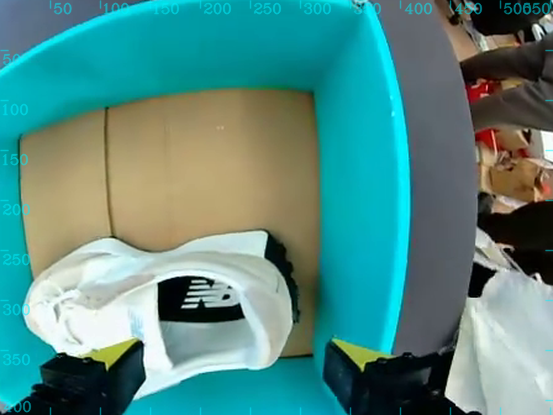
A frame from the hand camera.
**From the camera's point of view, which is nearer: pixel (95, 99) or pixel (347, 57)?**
pixel (347, 57)

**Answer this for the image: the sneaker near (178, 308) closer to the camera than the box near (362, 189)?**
Nope.

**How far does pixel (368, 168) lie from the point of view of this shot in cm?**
14.7

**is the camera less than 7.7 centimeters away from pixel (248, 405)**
Nope.

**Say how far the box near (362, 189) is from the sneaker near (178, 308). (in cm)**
17.4

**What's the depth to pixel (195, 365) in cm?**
15.7

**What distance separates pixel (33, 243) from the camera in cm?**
21.6

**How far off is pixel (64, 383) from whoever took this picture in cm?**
4.5

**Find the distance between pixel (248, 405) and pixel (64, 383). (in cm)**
18.2

